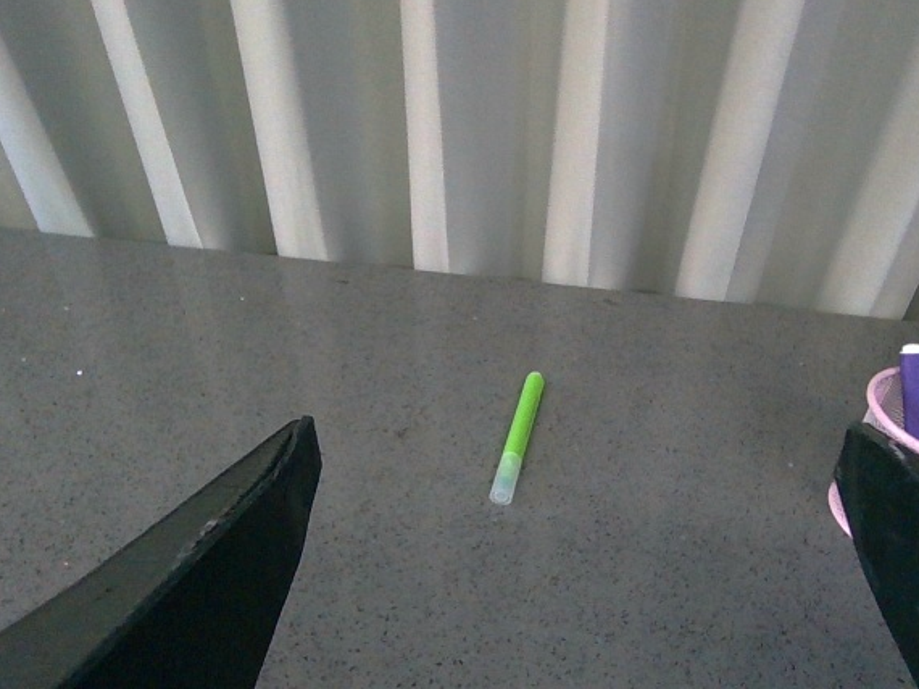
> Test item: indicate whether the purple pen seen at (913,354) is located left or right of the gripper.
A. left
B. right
B. right
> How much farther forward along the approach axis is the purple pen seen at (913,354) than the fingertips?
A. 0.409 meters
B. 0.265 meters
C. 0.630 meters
B. 0.265 meters
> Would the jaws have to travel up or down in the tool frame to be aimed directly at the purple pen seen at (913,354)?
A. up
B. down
B. down
